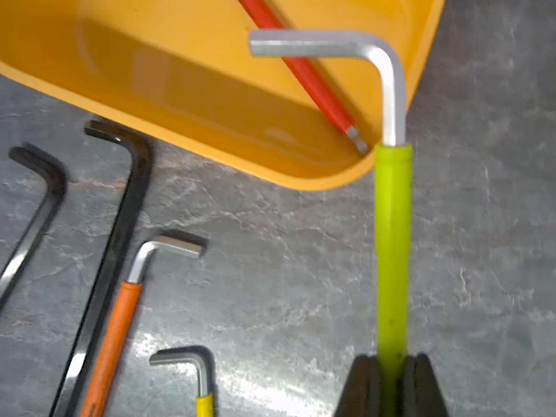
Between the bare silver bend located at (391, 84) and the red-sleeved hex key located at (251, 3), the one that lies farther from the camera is the red-sleeved hex key.
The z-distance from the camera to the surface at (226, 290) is 10.8 inches.
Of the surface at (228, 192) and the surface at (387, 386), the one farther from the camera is the surface at (228, 192).
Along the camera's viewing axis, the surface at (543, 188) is 8.7 inches out.
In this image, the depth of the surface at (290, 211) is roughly 10.3 inches.
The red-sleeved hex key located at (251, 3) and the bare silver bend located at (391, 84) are 8.2 inches apart.
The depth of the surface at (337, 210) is 10.0 inches.
